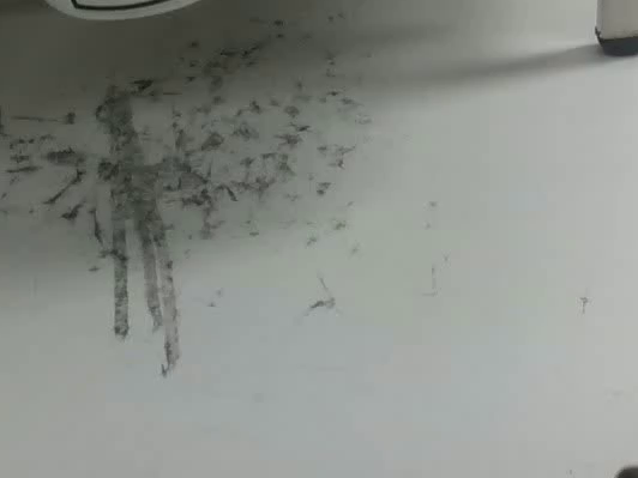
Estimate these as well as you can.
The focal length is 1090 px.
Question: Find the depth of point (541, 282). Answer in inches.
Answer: 12.5 inches

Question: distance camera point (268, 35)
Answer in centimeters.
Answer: 44.4 centimeters

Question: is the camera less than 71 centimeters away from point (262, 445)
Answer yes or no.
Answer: yes

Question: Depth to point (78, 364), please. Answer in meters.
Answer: 0.319 meters

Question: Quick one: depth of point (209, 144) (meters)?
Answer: 0.393 meters

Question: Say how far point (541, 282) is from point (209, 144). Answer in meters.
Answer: 0.137 meters

